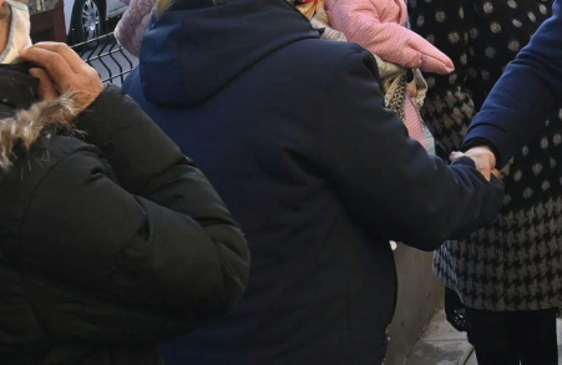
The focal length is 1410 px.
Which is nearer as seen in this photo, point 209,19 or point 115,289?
point 115,289

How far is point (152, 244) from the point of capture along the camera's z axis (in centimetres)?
209

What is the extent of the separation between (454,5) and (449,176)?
4.73ft

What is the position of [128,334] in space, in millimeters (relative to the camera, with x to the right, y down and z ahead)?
(-227, 228, 2149)

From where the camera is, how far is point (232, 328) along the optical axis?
2768mm

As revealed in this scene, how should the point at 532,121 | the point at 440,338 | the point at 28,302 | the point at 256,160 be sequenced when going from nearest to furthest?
the point at 28,302, the point at 256,160, the point at 532,121, the point at 440,338

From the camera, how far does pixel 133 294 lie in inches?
83.0

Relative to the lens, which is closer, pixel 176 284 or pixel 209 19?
pixel 176 284

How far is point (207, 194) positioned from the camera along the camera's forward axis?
88.7 inches

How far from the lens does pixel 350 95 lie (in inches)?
105

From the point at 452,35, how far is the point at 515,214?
580 millimetres

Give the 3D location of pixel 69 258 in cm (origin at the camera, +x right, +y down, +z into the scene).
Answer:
(-30, 11, 205)

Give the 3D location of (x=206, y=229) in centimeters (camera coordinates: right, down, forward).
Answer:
(-12, 7, 221)

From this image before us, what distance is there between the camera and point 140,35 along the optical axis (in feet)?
13.4

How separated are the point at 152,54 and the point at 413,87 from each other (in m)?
1.58

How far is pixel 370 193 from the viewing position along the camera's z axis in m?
2.71

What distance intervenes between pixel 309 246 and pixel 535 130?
1.04m

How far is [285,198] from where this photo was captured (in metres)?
2.71

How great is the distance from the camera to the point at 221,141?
8.94 feet

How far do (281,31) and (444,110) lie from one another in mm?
1705

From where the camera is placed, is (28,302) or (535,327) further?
(535,327)

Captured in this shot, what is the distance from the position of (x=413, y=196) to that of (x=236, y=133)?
0.36m

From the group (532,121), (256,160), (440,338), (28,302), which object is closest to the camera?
(28,302)
